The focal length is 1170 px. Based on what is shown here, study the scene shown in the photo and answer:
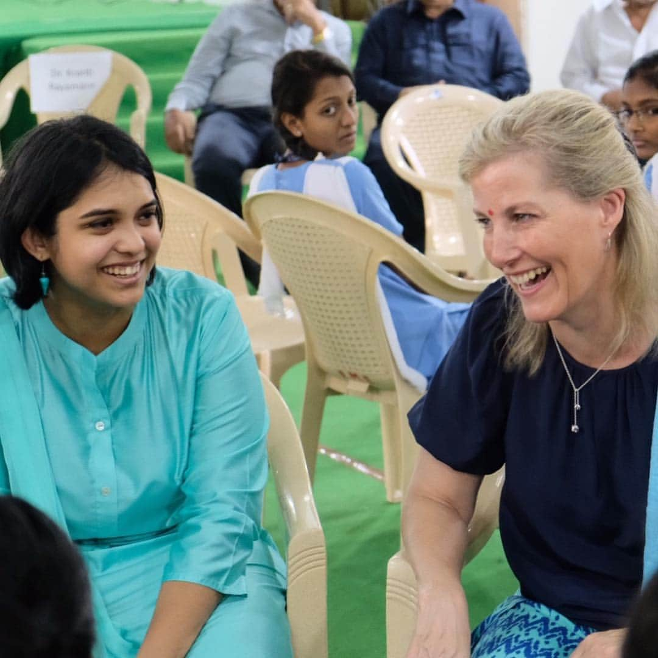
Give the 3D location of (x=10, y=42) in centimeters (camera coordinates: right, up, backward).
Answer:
(-187, 168, -686)

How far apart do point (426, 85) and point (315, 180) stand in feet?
7.07

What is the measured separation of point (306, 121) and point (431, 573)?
2081 mm

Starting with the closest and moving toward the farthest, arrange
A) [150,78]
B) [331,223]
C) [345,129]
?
1. [331,223]
2. [345,129]
3. [150,78]

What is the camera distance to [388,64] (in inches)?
221

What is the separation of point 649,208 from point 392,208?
400 centimetres

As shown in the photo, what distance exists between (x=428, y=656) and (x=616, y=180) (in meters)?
0.71

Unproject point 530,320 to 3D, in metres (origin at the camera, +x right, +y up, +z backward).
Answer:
(0.29, 0.01, -1.67)

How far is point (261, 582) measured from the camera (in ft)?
6.11

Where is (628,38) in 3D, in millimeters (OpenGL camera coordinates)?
(1351, 1312, -5281)

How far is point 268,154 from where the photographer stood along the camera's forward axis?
18.9 feet

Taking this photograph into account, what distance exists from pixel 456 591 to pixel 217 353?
547 millimetres

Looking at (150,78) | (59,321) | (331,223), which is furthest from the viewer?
(150,78)

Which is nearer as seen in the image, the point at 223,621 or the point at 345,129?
the point at 223,621

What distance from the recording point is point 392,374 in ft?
9.68

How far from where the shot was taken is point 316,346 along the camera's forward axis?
313 cm

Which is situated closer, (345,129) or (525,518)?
(525,518)

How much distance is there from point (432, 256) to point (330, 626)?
6.22 ft

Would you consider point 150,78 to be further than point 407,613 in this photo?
Yes

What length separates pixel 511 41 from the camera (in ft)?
18.5

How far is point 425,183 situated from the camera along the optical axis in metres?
4.43

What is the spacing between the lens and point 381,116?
5703 mm

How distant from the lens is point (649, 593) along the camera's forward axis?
76cm
